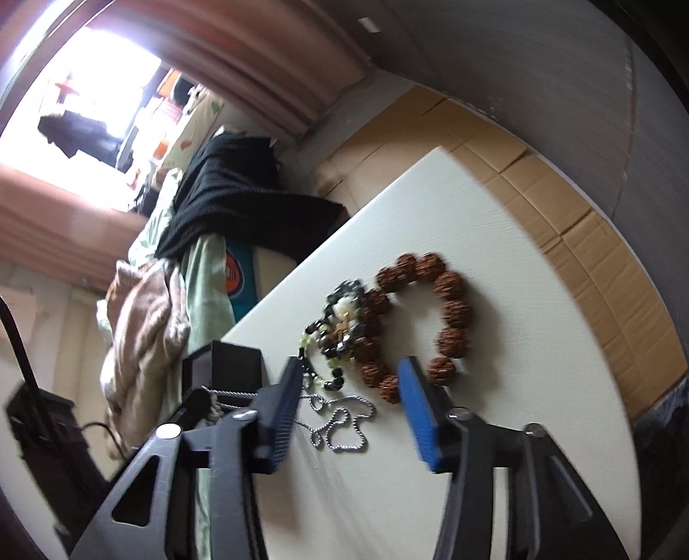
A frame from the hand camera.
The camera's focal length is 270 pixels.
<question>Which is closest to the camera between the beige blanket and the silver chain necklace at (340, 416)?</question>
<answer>Going with the silver chain necklace.</answer>
